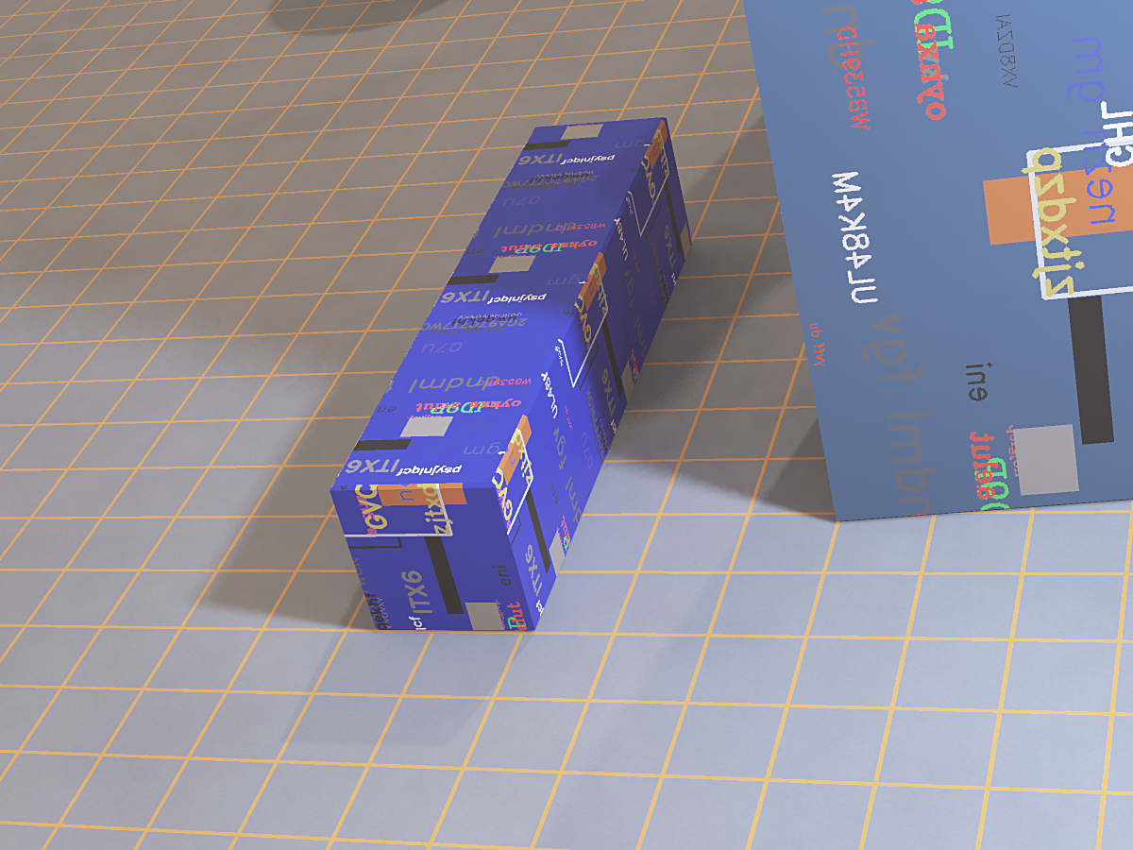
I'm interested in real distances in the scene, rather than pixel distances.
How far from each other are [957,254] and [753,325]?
0.426ft

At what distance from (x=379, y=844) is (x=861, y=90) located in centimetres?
18.2

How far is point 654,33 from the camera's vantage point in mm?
751

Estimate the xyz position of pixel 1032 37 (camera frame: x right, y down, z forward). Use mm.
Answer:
(91, -76, 419)

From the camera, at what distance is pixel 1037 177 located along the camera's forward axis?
0.44m

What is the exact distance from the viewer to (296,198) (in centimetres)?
70.1

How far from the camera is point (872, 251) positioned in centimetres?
45.2

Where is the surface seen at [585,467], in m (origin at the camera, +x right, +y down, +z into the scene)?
(0.005, 0.010, 0.522)

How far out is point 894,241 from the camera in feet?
1.48

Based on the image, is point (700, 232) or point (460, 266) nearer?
point (460, 266)

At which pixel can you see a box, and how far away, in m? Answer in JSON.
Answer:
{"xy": [516, 383], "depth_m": 0.495}

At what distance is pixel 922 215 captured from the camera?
446 millimetres

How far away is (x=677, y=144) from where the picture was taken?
2.213 feet

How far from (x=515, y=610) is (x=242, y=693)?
0.07 metres

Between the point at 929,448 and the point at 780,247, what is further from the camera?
the point at 780,247

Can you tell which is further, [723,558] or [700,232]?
[700,232]

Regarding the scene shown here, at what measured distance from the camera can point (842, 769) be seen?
16.84 inches

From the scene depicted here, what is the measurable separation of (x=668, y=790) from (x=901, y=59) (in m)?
0.15
